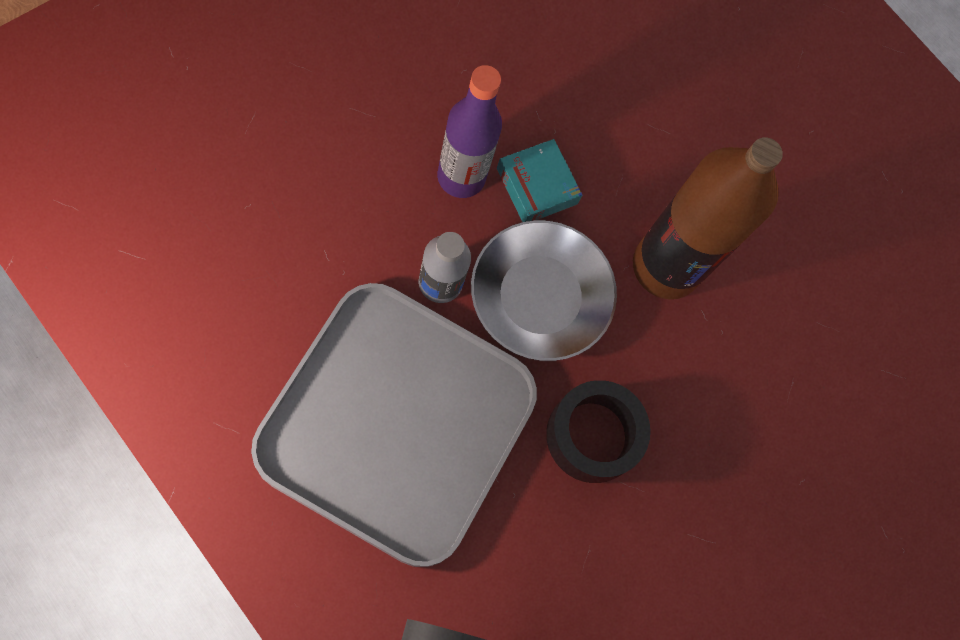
larger camera distance the box at pixel (539, 181) or the point at (713, 175) - The box at pixel (539, 181)
larger camera distance the point at (731, 55) or the point at (482, 517) - The point at (731, 55)
the bottle at pixel (444, 267) depth value - 1103 mm
distance from camera to the point at (646, 620) - 1118 mm
the point at (710, 140) camera depth - 1304 mm
the point at (279, 420)–the box at pixel (539, 181) distance - 416 mm
the point at (369, 458) camera depth - 1129 mm
